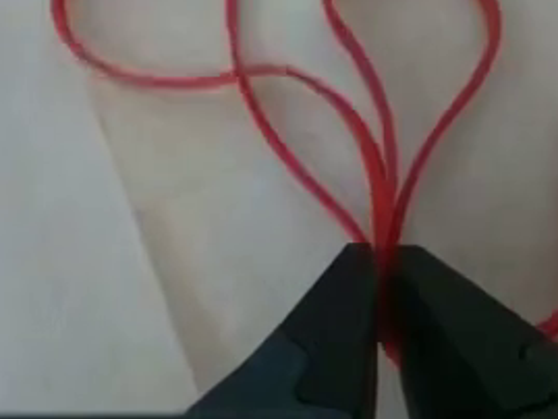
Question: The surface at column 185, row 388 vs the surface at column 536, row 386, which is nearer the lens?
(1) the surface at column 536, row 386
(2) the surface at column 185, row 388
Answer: 1

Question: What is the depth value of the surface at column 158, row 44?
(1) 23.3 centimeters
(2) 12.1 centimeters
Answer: 2

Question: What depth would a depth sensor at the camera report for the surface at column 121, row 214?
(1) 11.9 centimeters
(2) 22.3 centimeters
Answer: 1

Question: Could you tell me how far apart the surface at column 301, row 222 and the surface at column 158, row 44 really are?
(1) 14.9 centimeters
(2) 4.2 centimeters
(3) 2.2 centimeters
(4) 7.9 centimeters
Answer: 2

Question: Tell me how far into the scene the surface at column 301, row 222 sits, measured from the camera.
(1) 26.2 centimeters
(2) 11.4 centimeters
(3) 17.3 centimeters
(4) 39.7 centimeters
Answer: 2

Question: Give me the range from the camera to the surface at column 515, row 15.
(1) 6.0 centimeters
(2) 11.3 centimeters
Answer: 2

